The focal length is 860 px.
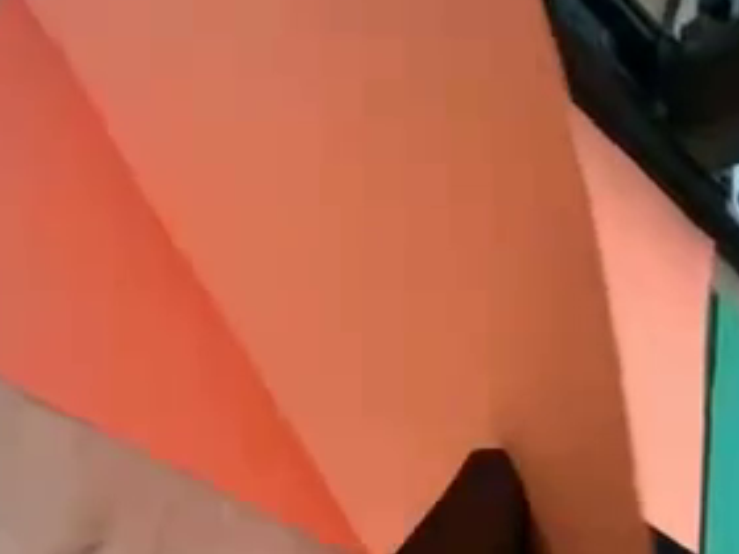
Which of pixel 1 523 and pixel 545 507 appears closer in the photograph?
pixel 545 507

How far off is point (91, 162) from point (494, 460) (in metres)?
0.162

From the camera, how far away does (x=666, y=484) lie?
34.1 centimetres

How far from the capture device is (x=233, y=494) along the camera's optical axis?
217 millimetres

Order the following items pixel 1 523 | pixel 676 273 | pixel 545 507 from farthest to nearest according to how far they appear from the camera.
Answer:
pixel 676 273
pixel 1 523
pixel 545 507

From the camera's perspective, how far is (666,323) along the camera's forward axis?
1.260 ft

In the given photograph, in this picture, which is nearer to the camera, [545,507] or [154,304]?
[545,507]

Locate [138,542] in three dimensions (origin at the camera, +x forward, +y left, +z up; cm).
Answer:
(19.8, 5.3, -6.1)

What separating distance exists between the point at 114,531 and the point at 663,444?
0.239 m

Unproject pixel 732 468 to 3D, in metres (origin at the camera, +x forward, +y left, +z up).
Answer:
(0.378, -0.168, -0.088)

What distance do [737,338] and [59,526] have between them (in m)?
0.345

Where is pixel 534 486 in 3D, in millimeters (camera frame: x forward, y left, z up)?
(88, -17, -22)

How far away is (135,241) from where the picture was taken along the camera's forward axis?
0.743 ft

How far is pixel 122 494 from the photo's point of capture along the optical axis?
20.0 cm

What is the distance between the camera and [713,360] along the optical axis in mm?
400

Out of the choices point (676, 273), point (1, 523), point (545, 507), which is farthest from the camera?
point (676, 273)

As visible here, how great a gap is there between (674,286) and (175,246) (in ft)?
0.840

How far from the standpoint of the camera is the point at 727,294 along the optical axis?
0.428 m

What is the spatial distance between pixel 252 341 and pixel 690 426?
23.1cm

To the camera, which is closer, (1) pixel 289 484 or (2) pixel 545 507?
(2) pixel 545 507

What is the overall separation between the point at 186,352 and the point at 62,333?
3.1 centimetres

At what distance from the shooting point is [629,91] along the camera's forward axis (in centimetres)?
38.6

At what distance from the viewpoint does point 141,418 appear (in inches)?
8.23
